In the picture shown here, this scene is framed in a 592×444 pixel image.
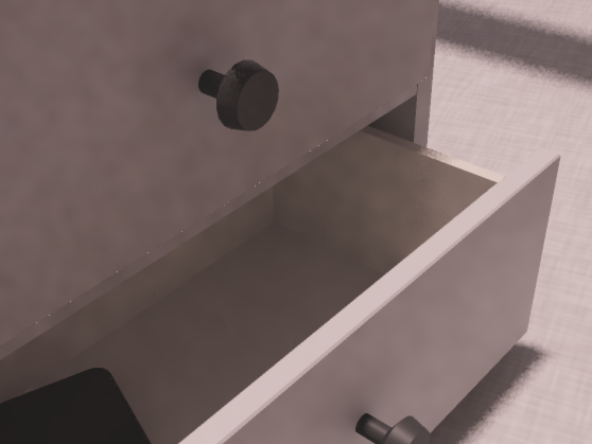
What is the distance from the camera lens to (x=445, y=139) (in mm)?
753

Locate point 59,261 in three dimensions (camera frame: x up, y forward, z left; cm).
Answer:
(-1.5, 32.3, 8.9)

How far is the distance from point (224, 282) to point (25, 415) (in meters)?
0.159

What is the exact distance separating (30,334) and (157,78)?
4.46 inches

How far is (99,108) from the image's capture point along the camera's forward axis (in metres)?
0.311

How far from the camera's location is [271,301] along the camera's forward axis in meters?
0.552

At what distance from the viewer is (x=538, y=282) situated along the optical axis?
1.944 feet

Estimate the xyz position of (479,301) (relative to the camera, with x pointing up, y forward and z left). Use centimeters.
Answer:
(-4.1, 44.4, -9.3)

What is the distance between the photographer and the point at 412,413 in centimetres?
43.1

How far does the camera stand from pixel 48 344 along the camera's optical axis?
0.492 meters

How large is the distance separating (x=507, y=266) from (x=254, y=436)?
0.645 ft

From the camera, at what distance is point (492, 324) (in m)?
0.474

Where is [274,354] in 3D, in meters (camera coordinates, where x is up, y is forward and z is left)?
(-0.079, 0.512, 0.013)

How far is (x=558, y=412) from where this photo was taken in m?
0.496

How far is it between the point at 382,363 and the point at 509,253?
4.38 inches

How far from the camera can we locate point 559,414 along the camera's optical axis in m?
0.495
